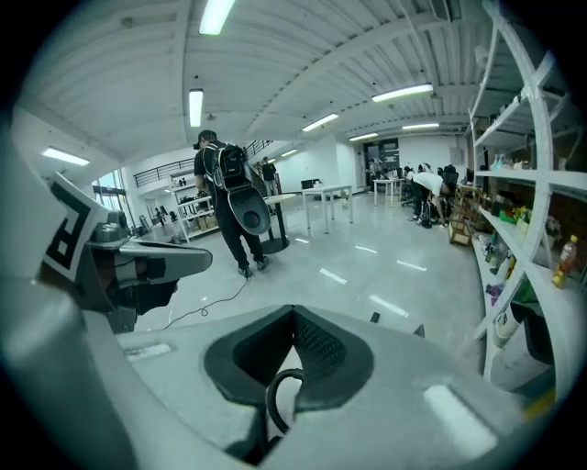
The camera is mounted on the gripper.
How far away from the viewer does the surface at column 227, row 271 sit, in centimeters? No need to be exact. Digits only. 169
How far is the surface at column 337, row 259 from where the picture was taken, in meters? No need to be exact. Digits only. 1.59
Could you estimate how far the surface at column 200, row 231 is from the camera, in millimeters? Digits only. 3322
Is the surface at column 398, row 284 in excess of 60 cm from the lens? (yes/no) yes
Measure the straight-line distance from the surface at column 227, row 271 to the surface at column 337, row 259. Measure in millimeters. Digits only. 1395
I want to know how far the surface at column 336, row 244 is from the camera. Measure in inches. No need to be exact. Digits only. 76
